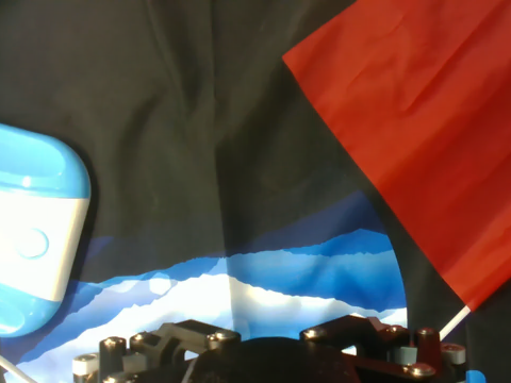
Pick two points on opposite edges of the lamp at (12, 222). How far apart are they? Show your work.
Actual span: about 17.2 cm
Opposite edges: (12, 128), (12, 335)
Apparent span = 335 - 128 = 207 px
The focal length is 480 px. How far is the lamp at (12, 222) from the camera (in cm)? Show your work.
Distance from the camera = focal length * actual span / apparent span = 480 * 17.2 / 207 = 39.9 cm
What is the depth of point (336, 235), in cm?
42.3
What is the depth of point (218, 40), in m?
0.42
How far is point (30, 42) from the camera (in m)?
0.42
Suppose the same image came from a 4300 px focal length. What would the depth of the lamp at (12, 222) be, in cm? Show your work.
Distance from the camera = focal length * actual span / apparent span = 4300 * 17.2 / 207 = 357.3 cm
